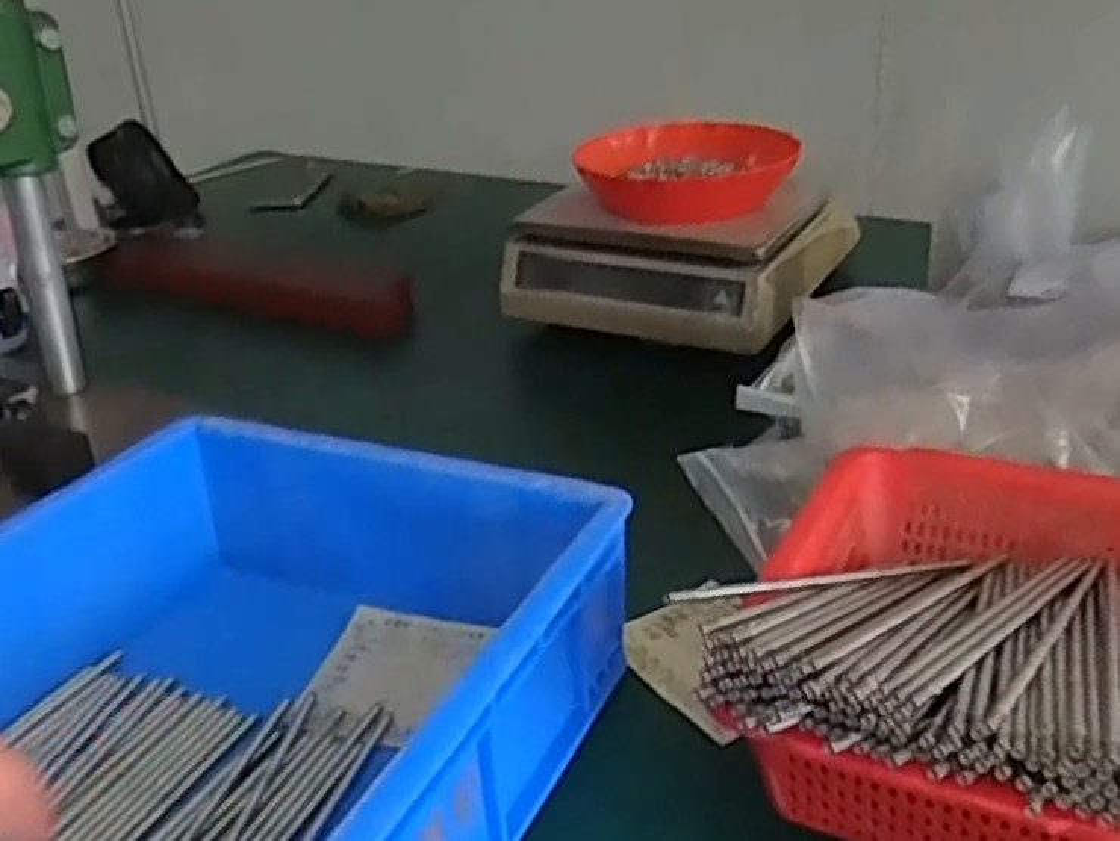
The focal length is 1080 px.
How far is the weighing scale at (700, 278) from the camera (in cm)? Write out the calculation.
Edges: (502, 252), (850, 252)
Real span ≈ 34.3 cm
Span in the image = 850 − 502 = 348 px
Distance = focal length × real span ÷ span in the image = 1080 × 34.3 ÷ 348 = 106.4 cm
